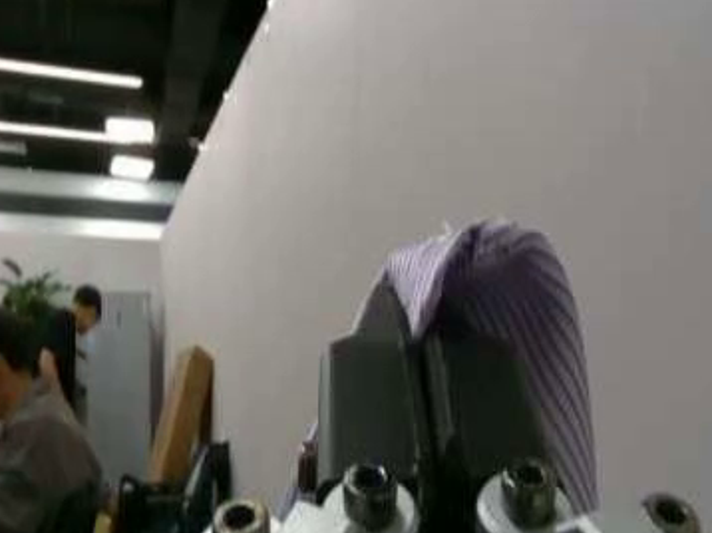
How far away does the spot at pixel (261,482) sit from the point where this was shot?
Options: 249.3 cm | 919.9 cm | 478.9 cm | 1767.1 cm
249.3 cm
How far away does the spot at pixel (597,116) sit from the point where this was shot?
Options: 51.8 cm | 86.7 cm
86.7 cm
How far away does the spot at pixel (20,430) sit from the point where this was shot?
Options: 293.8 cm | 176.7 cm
176.7 cm
